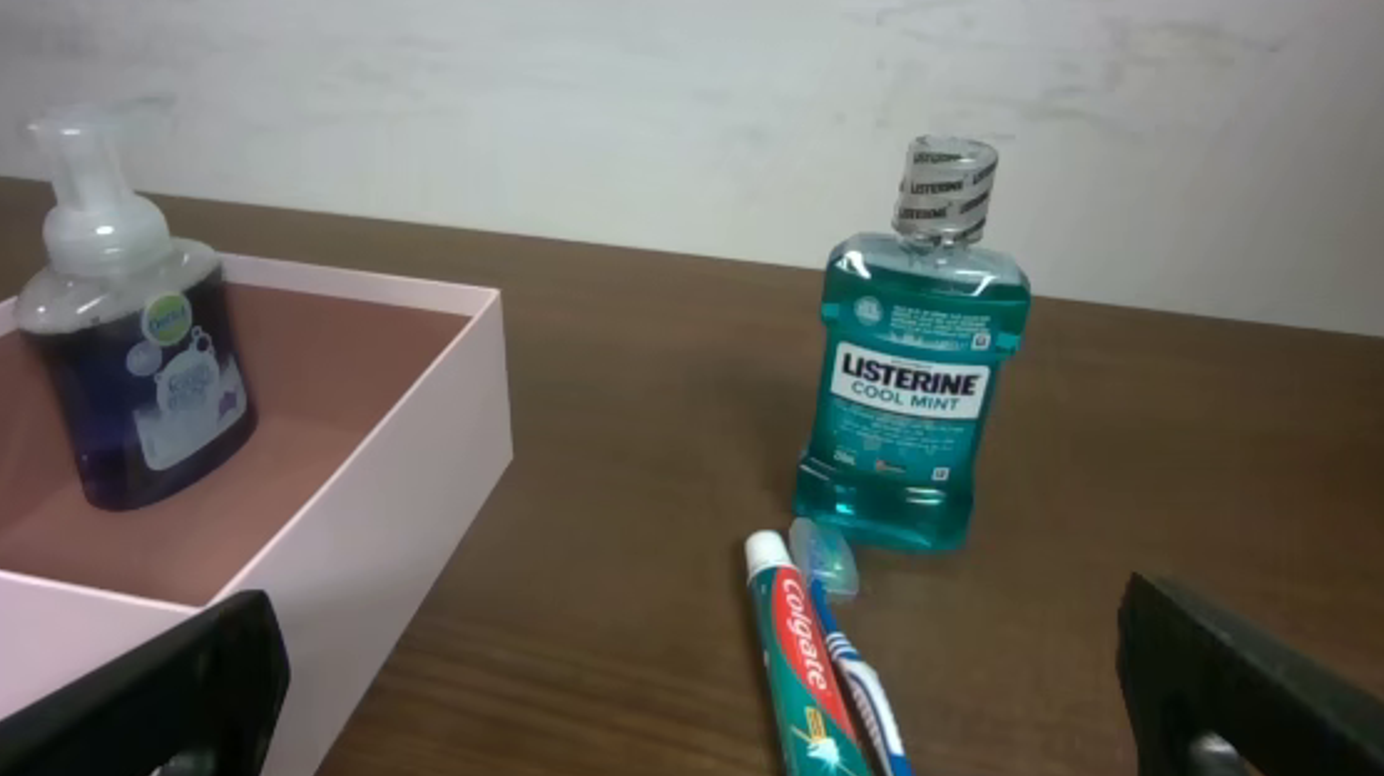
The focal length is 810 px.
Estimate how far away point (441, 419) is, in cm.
31.5
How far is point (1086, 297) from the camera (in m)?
0.595
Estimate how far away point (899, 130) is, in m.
0.567
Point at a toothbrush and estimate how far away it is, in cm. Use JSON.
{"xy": [857, 672], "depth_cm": 28.0}
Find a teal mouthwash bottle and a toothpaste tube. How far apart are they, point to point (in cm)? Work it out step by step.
Teal mouthwash bottle: pixel (929, 294), depth ≈ 29.7 cm
Toothpaste tube: pixel (802, 717), depth ≈ 26.2 cm
Gap in the image plane ≈ 14.9 cm
Depth gap = 29.7 − 26.2 = 3.5 cm
Straight-line distance = √(gap in the image plane² + depth gap²) = √(14.9² + 3.5²) = 15.3 cm
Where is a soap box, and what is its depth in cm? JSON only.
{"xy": [33, 580], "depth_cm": 20.4}
